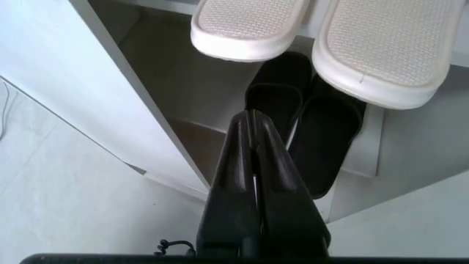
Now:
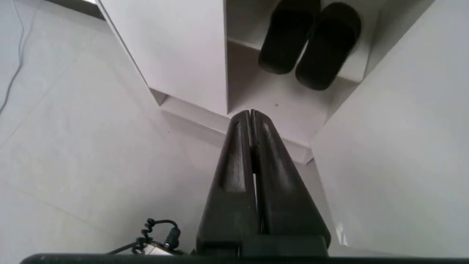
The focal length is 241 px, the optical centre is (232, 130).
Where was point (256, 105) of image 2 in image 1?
hidden
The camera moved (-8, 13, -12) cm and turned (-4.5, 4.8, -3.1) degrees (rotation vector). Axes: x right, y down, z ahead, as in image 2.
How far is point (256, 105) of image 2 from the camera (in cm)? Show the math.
Match in image 1: hidden, so can't triangulate
Depth by eye: about 69.7 cm
